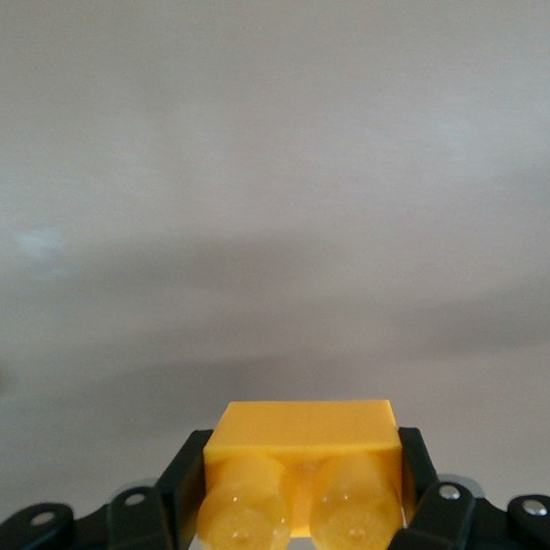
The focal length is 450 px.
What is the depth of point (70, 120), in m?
0.270
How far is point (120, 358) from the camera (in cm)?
29.8
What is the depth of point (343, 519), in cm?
12.2
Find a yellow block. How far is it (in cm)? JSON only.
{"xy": [299, 469], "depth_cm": 13.8}
